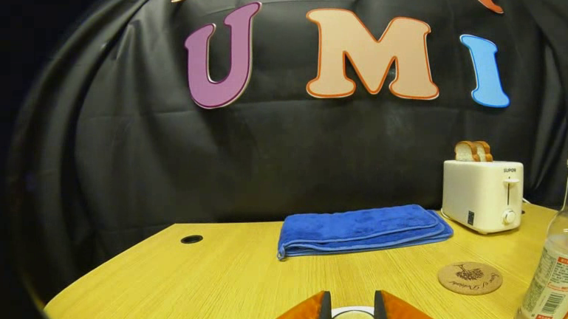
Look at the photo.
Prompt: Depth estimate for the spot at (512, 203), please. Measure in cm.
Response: approximately 28.3 centimeters

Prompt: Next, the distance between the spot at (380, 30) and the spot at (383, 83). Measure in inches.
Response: approximately 7.8 inches

